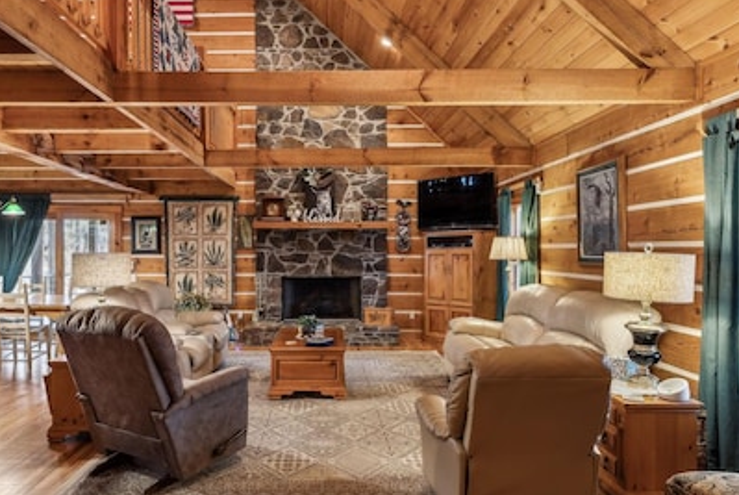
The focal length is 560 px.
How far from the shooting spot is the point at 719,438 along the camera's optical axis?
3.43 m

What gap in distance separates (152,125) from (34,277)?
6.08 m

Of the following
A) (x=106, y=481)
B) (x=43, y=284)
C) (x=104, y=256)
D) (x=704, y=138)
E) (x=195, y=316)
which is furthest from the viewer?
(x=43, y=284)

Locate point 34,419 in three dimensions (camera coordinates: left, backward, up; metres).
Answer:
(2.80, -4.37, -1.44)

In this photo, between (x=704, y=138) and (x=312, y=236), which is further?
(x=312, y=236)

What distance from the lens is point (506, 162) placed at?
22.8ft

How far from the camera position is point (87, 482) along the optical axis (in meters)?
3.16

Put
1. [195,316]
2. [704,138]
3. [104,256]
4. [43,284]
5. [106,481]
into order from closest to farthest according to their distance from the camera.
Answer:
1. [106,481]
2. [704,138]
3. [104,256]
4. [195,316]
5. [43,284]

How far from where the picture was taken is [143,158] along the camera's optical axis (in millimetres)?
6468

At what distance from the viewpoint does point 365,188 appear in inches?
350

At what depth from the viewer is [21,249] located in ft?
27.9

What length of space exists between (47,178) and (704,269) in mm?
7977

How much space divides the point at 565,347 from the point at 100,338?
2354 mm

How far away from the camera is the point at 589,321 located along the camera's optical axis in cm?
447

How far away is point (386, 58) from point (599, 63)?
171 inches

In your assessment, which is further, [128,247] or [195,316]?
[128,247]

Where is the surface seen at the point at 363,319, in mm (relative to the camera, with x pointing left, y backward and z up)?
(115, -8752, -1141)

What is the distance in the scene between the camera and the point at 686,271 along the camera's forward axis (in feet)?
10.9

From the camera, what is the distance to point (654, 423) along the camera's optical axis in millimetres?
3132

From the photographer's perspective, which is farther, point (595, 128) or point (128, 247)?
point (128, 247)

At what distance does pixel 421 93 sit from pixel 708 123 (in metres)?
1.79

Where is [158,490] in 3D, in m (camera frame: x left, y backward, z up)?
(1.22, -3.07, -1.40)

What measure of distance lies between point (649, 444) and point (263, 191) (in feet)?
22.1
